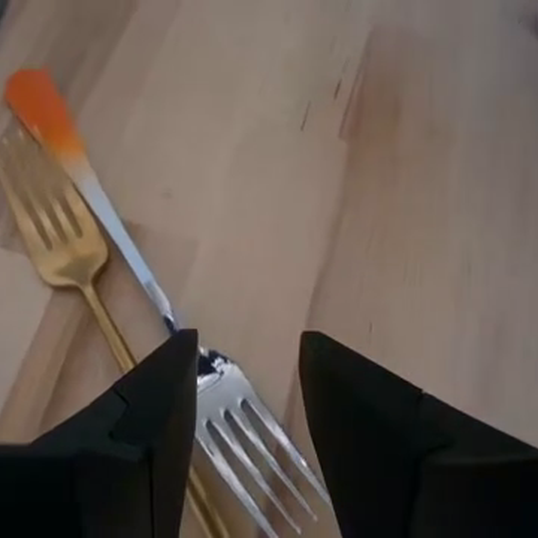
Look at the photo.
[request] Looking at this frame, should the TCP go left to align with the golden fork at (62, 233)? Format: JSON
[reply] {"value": true}
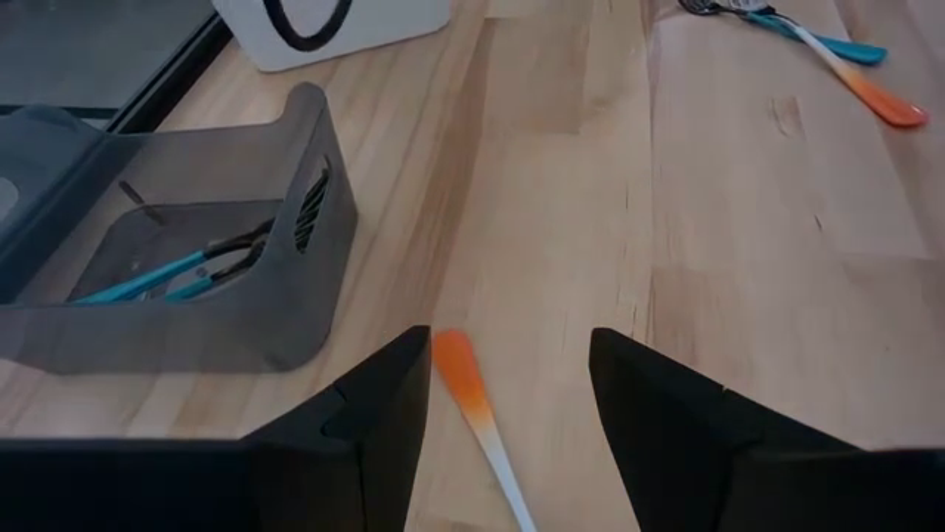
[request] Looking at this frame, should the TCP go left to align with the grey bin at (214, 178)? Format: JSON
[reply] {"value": true}
